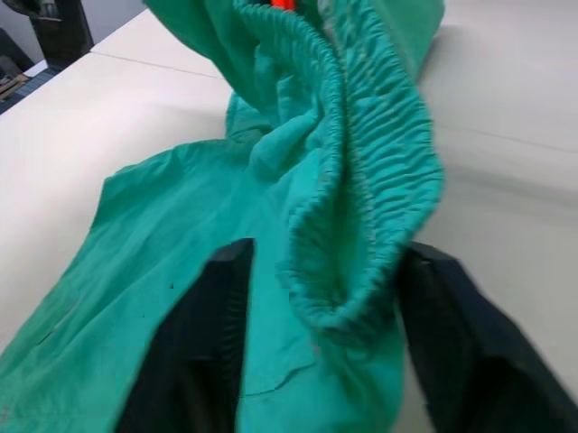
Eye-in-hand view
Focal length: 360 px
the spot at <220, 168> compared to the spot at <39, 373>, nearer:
The spot at <39, 373>
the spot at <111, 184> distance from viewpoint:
281 millimeters
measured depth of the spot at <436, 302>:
70 millimeters
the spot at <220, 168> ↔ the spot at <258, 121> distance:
52 millimeters
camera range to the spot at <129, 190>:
287 millimeters
